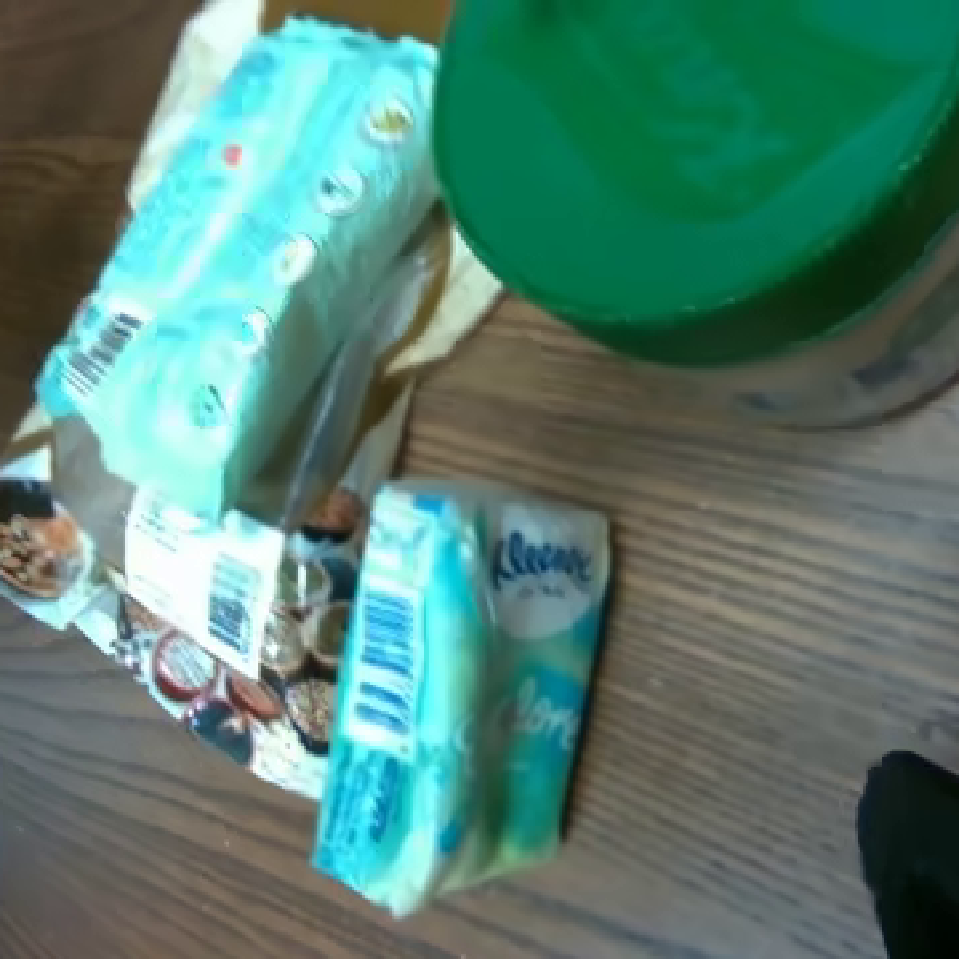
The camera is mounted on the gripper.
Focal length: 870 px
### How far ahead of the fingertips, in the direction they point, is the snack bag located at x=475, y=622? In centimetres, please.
Around 5.3 cm.

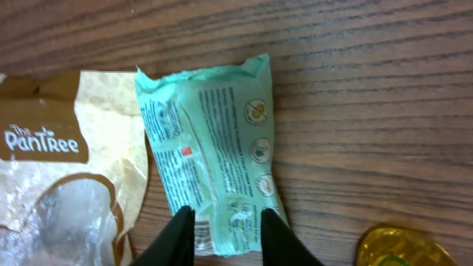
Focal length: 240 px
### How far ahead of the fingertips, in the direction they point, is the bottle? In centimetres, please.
Around 2.9 cm.

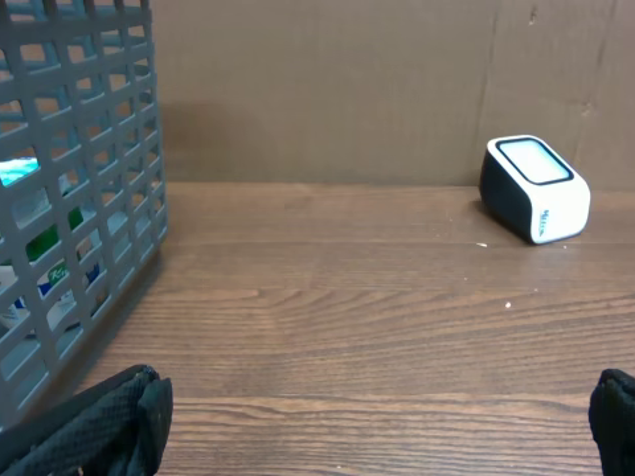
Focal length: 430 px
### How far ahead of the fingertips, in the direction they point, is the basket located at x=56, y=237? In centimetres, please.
Around 15.5 cm.

